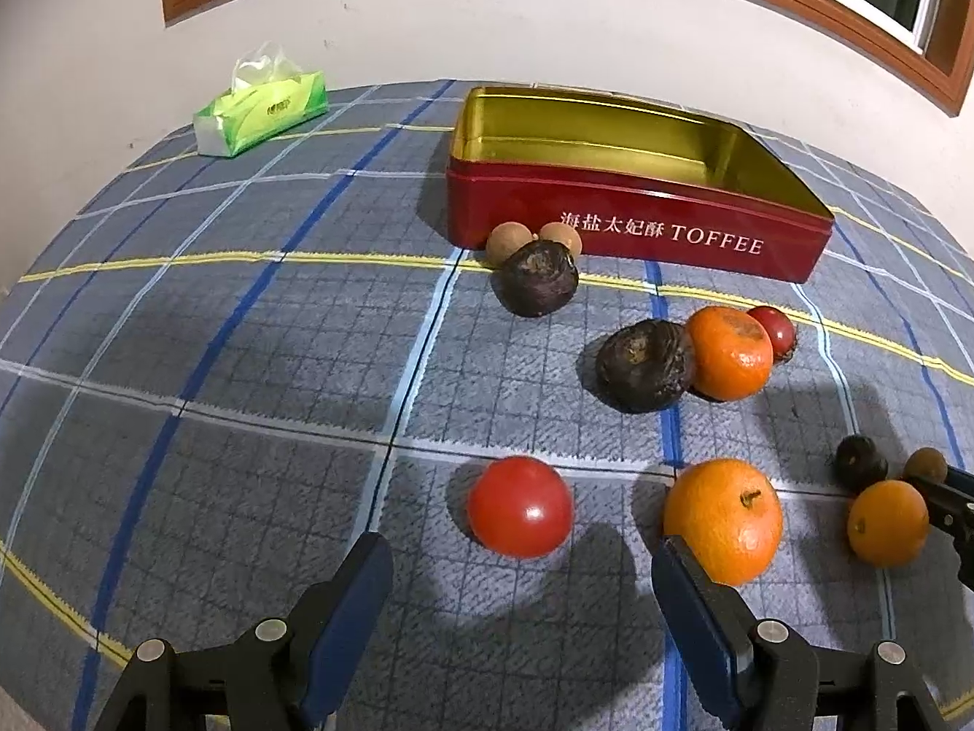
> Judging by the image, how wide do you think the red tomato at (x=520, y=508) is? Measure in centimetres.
3.2 cm
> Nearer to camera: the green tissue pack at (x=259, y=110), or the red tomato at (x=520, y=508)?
the red tomato
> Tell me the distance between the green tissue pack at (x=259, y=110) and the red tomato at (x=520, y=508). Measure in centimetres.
46.5 cm
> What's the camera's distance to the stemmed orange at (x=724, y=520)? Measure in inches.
4.6 in
